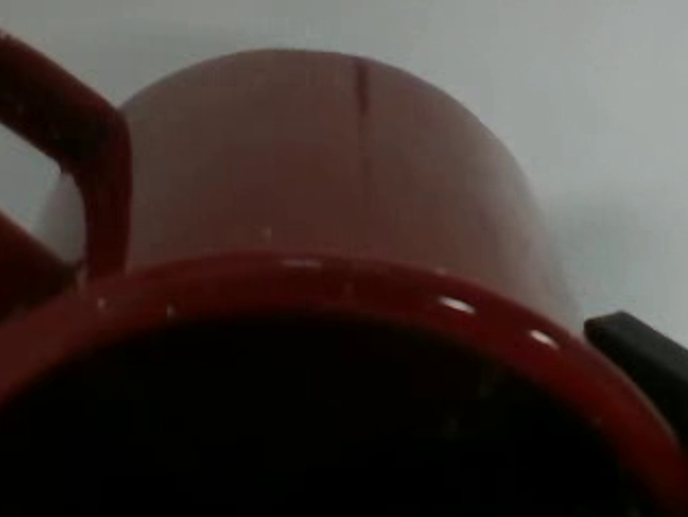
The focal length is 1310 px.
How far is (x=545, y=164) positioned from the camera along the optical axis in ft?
0.860

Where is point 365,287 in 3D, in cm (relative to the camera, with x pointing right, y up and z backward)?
(0.2, -0.3, -12.4)

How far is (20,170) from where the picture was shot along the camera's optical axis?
27.9 centimetres

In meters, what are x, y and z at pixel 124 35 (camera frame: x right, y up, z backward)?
(-0.044, 0.045, -0.265)

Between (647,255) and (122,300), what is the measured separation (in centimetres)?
16.4

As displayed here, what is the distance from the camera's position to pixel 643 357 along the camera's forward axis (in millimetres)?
164

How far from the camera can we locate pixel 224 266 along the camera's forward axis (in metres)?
0.123

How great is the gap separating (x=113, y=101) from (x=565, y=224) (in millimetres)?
95

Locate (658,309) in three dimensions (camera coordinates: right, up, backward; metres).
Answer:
(0.064, -0.010, -0.267)

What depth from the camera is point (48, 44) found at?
26.7 cm

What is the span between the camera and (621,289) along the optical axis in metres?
0.267

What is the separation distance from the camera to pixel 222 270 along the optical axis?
0.123m

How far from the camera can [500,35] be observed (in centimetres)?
25.7

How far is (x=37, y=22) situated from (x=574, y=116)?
10.9 centimetres

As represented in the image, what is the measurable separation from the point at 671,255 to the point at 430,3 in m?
0.070

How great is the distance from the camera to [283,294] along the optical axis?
0.403ft
